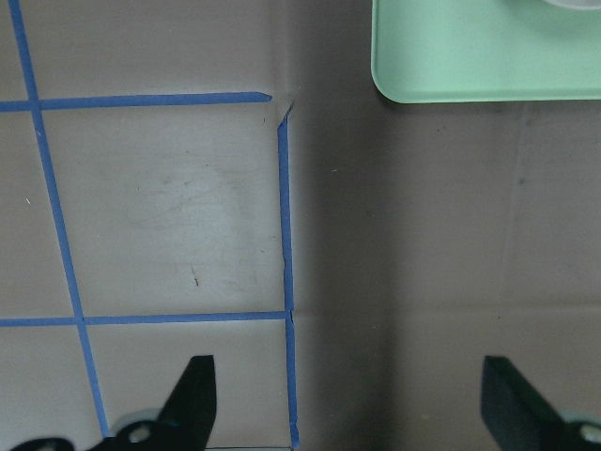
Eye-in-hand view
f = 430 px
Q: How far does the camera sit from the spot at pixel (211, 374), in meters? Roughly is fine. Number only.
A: 0.14
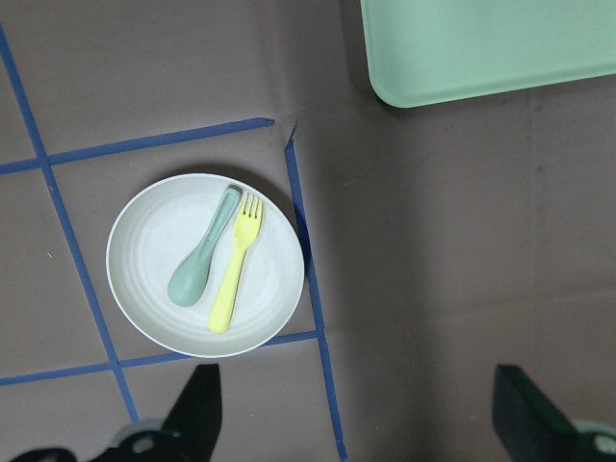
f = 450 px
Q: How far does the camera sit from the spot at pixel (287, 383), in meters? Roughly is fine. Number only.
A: 0.52
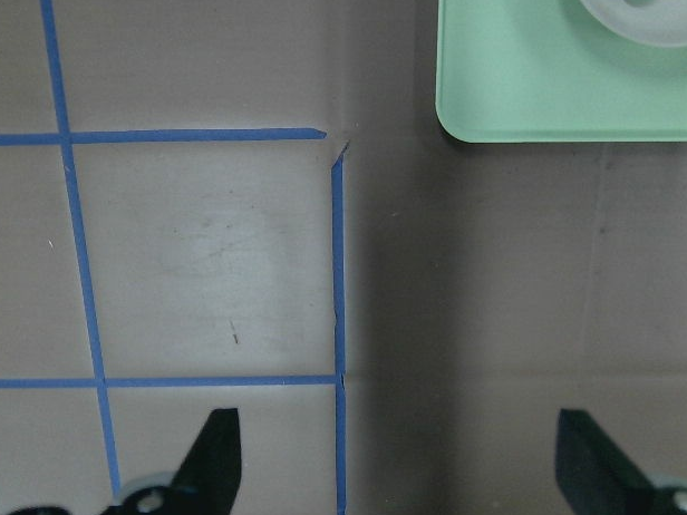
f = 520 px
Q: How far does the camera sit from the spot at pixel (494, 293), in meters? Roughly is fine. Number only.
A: 0.51
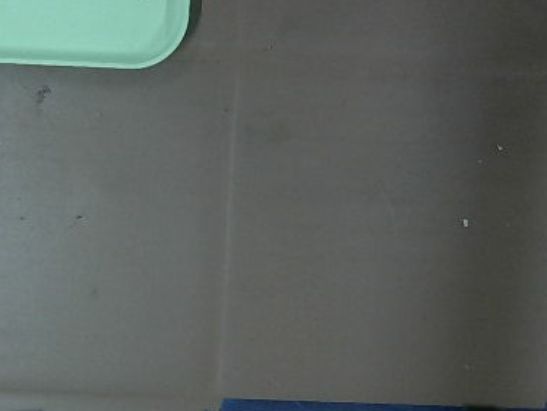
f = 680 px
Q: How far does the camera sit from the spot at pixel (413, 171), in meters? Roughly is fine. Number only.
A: 0.45
